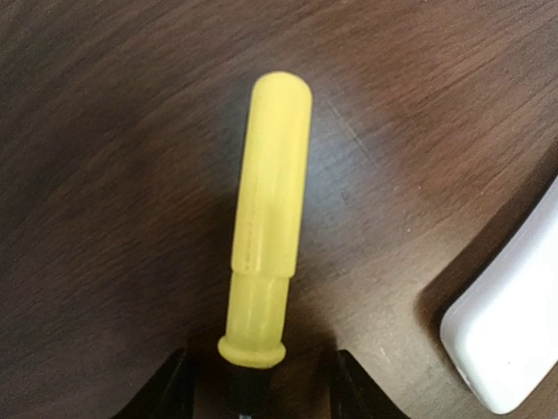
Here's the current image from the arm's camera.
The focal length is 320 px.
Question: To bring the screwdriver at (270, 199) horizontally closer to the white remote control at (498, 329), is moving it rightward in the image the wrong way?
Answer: no

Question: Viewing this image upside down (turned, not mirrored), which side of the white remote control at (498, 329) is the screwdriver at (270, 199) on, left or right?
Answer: right

